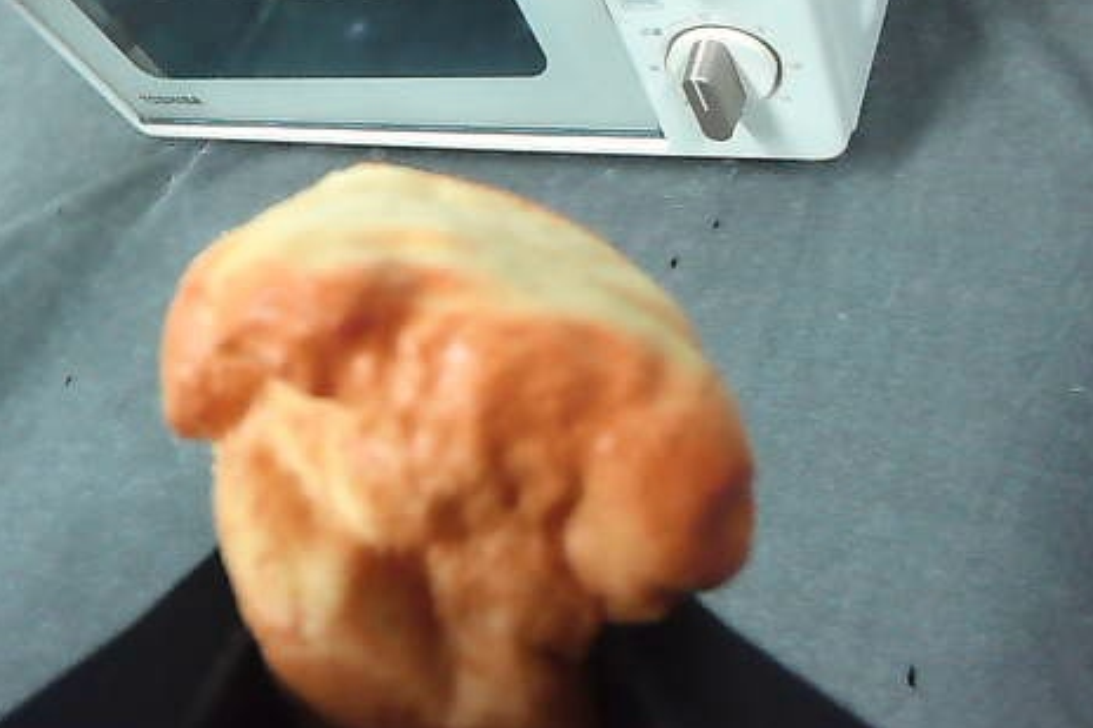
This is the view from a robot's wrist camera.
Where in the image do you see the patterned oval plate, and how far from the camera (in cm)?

I can't answer that: there isn't a patterned oval plate in the photo.

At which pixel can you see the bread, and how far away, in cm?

[460, 448], 7.7 cm

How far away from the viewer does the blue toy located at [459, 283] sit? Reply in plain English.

I can't find the blue toy in this picture.

